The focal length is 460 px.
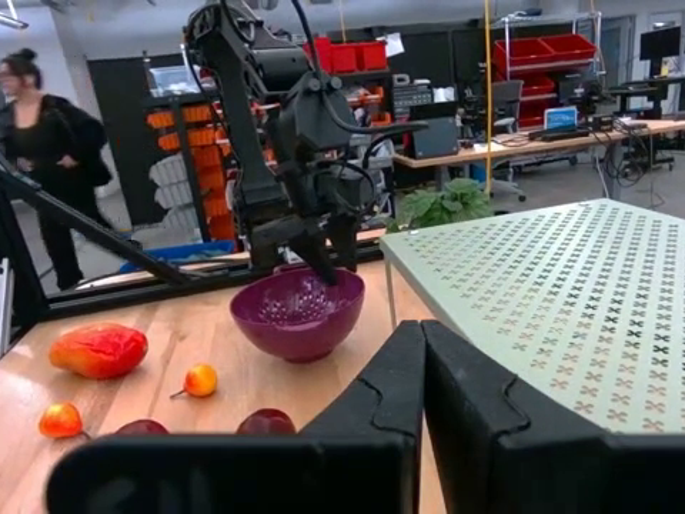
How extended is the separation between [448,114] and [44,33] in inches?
174.37

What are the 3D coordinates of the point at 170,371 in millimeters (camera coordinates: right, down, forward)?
(-197, 132, 544)

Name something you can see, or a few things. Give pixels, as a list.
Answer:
- person [44,143]

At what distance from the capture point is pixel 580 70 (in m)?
5.009

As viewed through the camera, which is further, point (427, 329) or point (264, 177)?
point (264, 177)

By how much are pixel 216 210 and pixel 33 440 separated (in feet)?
7.911

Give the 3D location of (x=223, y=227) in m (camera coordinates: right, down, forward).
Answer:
(-0.703, -0.174, 2.807)

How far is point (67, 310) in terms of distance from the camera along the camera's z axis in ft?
2.443

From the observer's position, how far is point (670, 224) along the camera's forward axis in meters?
0.344

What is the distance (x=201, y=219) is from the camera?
109.26 inches

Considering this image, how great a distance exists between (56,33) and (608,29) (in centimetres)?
576.3

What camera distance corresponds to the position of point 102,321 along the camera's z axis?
2.333ft

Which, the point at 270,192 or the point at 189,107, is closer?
the point at 270,192

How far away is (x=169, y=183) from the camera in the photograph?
2.787 metres

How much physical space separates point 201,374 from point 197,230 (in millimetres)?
2506

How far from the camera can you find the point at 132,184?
13.177ft

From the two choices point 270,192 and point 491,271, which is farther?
point 270,192

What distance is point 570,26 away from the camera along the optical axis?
5.085 meters
